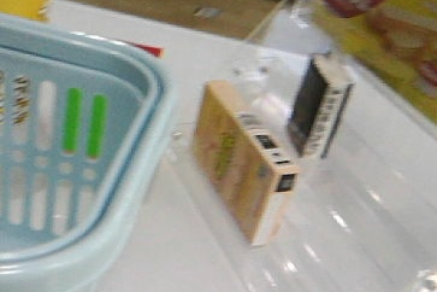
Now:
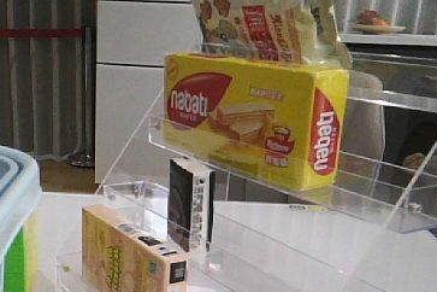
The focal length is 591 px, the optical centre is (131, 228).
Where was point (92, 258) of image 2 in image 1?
[204, 136]
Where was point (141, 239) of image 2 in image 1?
[258, 138]
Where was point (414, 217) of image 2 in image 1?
out of view
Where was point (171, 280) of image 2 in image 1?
[277, 189]
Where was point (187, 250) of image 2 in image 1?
[300, 156]
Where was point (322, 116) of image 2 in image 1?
out of view
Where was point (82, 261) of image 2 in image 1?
[193, 134]
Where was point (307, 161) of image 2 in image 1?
out of view
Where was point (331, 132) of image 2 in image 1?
out of view
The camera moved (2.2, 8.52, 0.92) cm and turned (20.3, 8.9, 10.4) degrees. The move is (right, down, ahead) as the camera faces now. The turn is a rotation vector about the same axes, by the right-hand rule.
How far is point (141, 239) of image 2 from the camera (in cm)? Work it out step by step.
Same point in image 1: (258, 138)
Lens distortion: small
With the camera's turn undone = (258, 138) rotated by (-20.3, -8.9, -10.4) degrees = (165, 336)
Parallax in y = 336 - 239 = 97 px
Pixels from centre = 336 - 228 = 108 px
Depth = (focal length · move down - pixels from centre · move ahead) / parallax = (591 · 8.52 - 108 · 0.92) / 97 = (5035.32 - 99.36) / 97 = 4935.96 / 97 = 50.9 cm
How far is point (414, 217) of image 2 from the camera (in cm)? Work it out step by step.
Same point in image 1: out of view, so can't triangulate
Depth ≈ 38.3 cm
